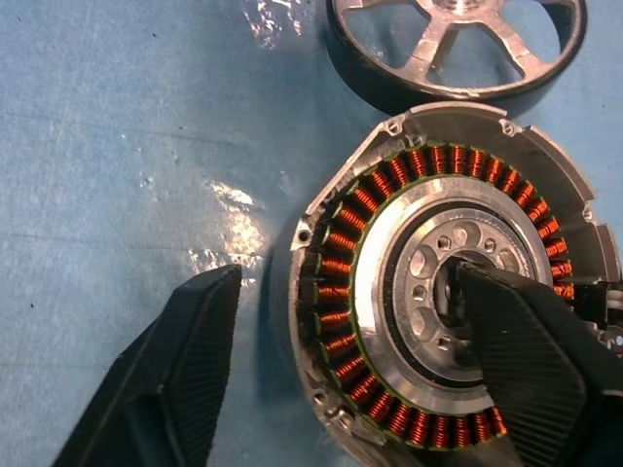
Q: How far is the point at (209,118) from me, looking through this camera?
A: About 12.4 cm from the camera.
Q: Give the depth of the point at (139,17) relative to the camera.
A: Its depth is about 12.6 cm.
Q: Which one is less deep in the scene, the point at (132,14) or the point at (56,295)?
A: Pretty sure it's the point at (56,295).
